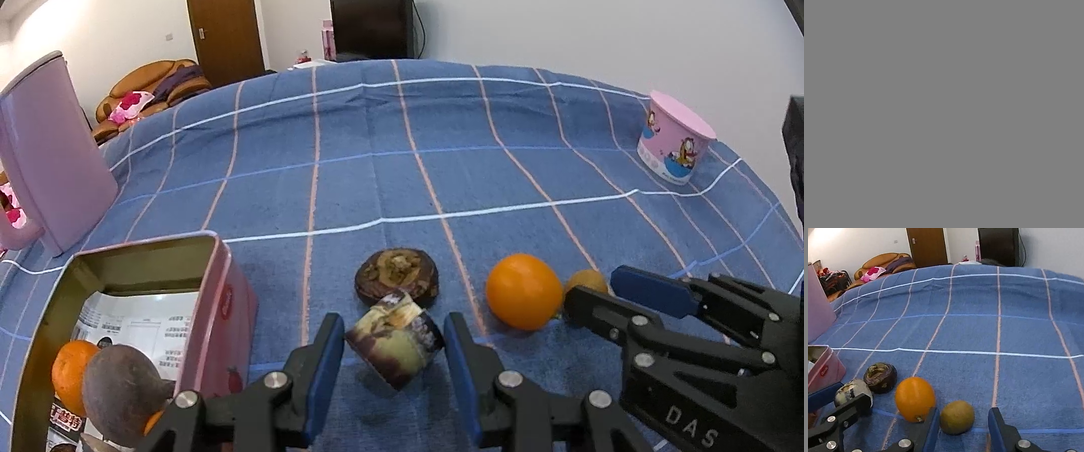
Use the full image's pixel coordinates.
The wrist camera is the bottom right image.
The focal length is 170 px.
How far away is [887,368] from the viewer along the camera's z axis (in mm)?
172

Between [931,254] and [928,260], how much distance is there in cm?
16.2

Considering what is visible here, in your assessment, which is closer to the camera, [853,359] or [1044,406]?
[1044,406]

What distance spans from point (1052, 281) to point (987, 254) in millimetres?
1745

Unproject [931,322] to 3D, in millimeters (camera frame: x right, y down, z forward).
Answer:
(-23, -29, 266)

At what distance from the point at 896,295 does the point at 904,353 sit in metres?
0.185

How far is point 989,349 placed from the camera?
191 mm

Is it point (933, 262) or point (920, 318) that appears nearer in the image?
point (920, 318)

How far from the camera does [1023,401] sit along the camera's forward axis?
0.413ft

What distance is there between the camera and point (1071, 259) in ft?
2.586

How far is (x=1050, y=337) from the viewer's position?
0.189 m

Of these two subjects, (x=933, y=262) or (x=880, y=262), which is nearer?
(x=880, y=262)

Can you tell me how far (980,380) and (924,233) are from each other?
4.366 m

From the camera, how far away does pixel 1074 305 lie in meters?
0.220

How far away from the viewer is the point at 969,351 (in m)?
0.194

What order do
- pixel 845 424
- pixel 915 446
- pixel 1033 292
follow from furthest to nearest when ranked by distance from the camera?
pixel 1033 292 > pixel 845 424 > pixel 915 446

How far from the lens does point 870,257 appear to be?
134.90 inches

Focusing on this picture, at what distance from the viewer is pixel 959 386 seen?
0.156m

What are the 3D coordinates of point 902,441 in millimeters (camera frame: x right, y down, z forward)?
(-24, 50, 70)

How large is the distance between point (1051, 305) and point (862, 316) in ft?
1.286

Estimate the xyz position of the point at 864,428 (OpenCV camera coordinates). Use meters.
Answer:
(-0.085, 0.083, 0.133)

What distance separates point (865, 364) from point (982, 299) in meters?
0.214

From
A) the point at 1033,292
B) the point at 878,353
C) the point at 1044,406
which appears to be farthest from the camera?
the point at 1033,292
